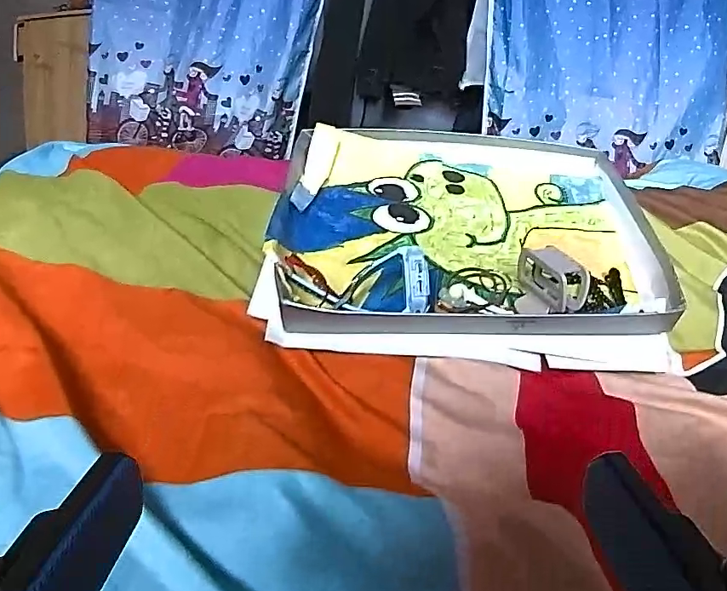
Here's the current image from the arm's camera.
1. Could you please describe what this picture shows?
A shallow box with a cartoon creature drawn inside it holds cables and other small items on a colourful bedspread, with patterned curtains behind and two dark gripper fingers in the foreground.
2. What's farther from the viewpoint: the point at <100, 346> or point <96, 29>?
point <96, 29>
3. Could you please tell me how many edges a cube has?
Twelve edges
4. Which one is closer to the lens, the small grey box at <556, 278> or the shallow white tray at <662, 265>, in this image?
the small grey box
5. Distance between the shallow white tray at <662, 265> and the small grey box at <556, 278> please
15.1 cm
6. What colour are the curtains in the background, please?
The curtains are mainly blue.
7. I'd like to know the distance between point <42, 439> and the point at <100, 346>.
11.2 cm
